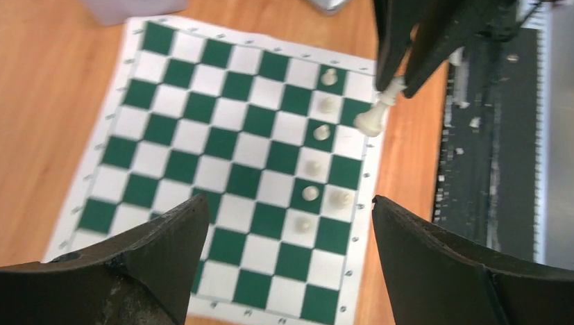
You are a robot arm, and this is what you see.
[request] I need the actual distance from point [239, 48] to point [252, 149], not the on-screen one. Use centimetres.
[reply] About 13.3 centimeters
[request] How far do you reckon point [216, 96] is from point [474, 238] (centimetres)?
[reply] About 34.6 centimeters
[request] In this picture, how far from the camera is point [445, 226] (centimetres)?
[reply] About 34.0 centimeters
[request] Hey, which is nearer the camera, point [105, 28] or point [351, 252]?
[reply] Point [351, 252]
